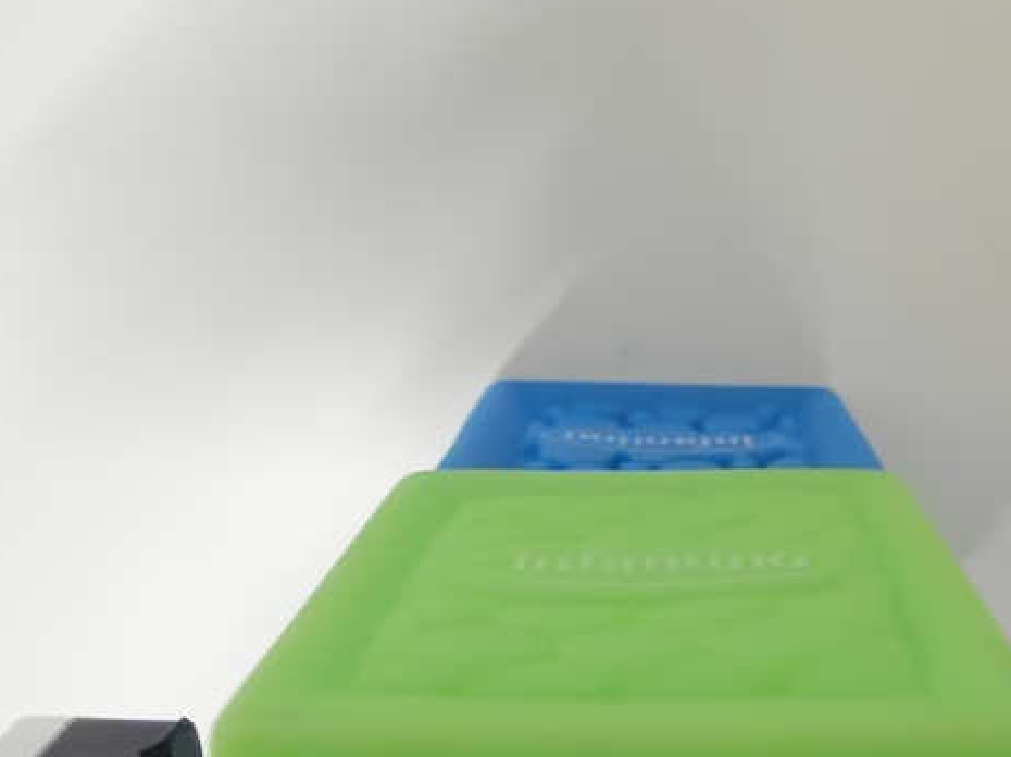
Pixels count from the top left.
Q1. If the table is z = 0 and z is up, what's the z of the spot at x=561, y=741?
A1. Roughly 10.5 cm

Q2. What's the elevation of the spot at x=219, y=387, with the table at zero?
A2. Roughly 0.0 cm

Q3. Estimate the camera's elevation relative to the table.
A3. Roughly 16.7 cm

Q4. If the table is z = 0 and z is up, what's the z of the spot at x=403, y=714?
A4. Roughly 10.5 cm

